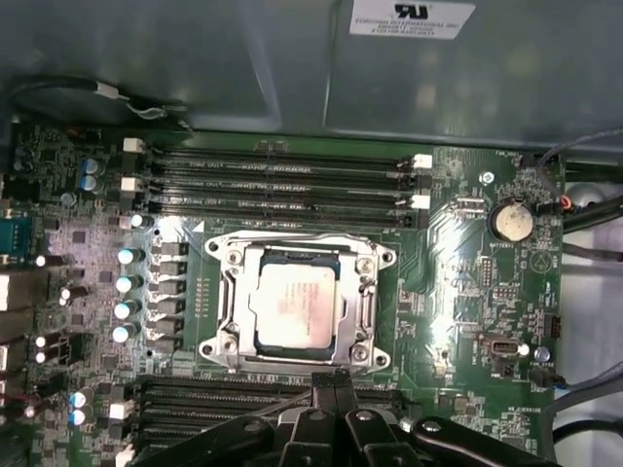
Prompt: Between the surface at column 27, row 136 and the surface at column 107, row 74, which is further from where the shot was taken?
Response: the surface at column 27, row 136

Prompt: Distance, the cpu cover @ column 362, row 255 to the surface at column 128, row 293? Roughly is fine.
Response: 13 cm

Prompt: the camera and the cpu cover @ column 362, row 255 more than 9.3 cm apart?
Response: yes

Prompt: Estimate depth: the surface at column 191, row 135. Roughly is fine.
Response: 21 cm

